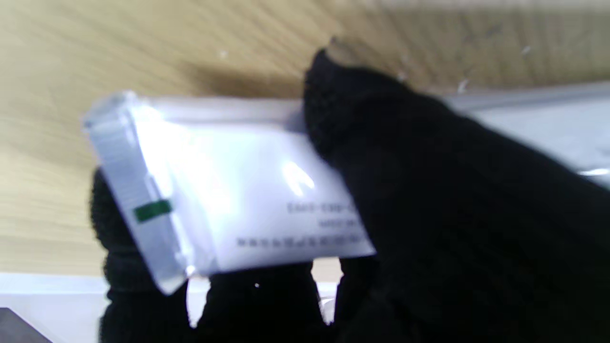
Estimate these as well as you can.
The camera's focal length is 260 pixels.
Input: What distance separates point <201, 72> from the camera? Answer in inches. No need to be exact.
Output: ~3 in
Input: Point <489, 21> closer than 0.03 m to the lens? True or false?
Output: False
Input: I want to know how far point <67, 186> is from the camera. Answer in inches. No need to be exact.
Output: ~4 in
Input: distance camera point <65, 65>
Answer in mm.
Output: ~61 mm
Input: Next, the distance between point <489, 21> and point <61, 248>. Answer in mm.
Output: ~267 mm
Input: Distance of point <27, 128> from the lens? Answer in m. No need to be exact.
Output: ~0.08 m
